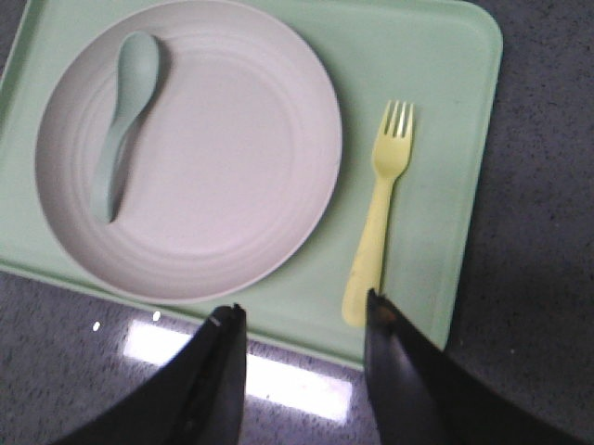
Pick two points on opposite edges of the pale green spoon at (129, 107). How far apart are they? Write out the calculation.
True size: about 14.6 cm
Edges: (105, 223), (145, 32)
Size in pixels = sqrt((145 - 105)^2 + (223 - 32)^2) = 195 px
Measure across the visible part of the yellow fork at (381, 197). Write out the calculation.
True size: about 15.9 cm
Edges: (356, 325), (401, 103)
Size in pixels = sqrt((401 - 356)^2 + (325 - 103)^2) = 227 px
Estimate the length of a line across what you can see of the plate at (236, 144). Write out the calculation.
True size: about 21.9 cm
Edges: (77, 262), (301, 39)
Size in pixels = sqrt((301 - 77)^2 + (262 - 39)^2) = 316 px
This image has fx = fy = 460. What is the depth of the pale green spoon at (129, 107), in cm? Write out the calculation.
Distance = focal length * true size / size in pixels = 460 * 14.6 / 195 = 34.4 cm
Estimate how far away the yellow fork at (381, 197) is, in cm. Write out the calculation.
Distance = focal length * true size / size in pixels = 460 * 15.9 / 227 = 32.2 cm
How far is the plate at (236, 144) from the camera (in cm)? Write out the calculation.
Distance = focal length * true size / size in pixels = 460 * 21.9 / 316 = 31.9 cm
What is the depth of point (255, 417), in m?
0.306
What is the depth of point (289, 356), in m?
0.310
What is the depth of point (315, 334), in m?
0.306
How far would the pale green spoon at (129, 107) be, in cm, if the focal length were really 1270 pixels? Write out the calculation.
Distance = focal length * true size / size in pixels = 1270 * 14.6 / 195 = 95.1 cm
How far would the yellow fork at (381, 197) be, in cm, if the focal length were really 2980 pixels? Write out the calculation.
Distance = focal length * true size / size in pixels = 2980 * 15.9 / 227 = 208.7 cm
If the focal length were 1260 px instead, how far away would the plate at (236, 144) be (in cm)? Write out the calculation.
Distance = focal length * true size / size in pixels = 1260 * 21.9 / 316 = 87.3 cm
